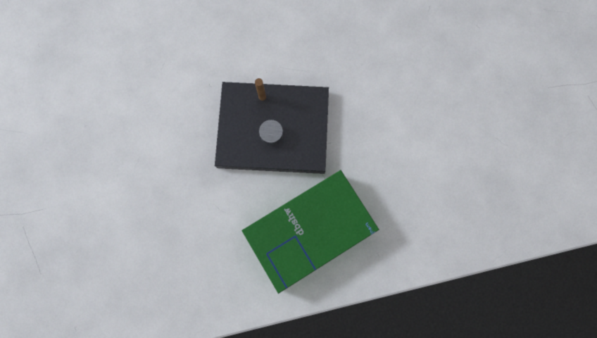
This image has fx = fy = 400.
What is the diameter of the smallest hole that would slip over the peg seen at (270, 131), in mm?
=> ~22mm.
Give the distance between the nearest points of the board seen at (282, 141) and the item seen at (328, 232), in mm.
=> ~7mm.
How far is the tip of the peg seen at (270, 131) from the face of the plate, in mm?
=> ~14mm.
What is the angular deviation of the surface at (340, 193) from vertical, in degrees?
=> ~90 deg.
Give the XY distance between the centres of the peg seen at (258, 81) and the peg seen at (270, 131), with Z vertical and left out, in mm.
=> ~40mm.
